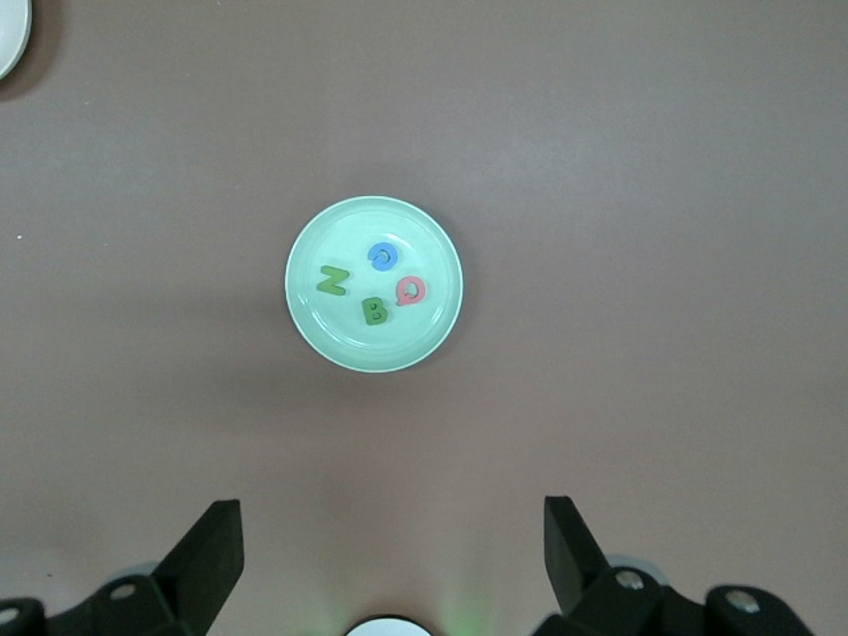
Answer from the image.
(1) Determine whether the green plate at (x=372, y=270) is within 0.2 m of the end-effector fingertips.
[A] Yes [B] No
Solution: B
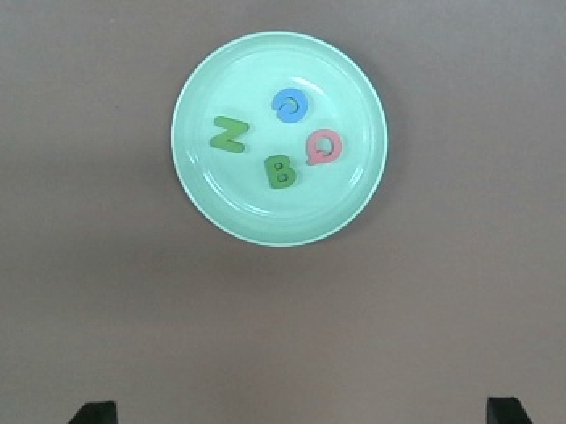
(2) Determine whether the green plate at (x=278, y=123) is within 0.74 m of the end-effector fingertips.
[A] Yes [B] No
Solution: A
